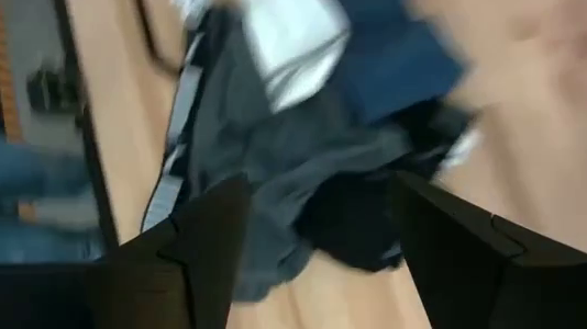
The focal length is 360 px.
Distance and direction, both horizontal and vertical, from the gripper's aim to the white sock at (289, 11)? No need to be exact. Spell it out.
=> Left one centimetre, up four centimetres
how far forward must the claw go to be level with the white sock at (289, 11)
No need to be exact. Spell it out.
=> Twenty-three centimetres
